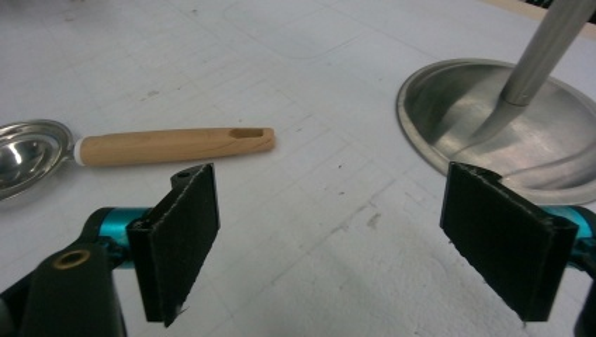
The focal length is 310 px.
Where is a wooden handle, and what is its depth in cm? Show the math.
Location: (172, 145)
Edge pixels: (74, 152), (273, 138)
Span in the image = sqrt((273 - 74)**2 + (152 - 138)**2) = 199 px
Physical span ~ 12.1 cm
Depth = focal length * physical span / span in the image = 310 * 12.1 / 199 = 18.8 cm
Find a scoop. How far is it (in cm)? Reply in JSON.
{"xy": [38, 145], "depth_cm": 20.1}
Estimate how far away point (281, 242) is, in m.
0.163
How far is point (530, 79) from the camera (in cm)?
18.4
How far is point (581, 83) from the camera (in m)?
0.238
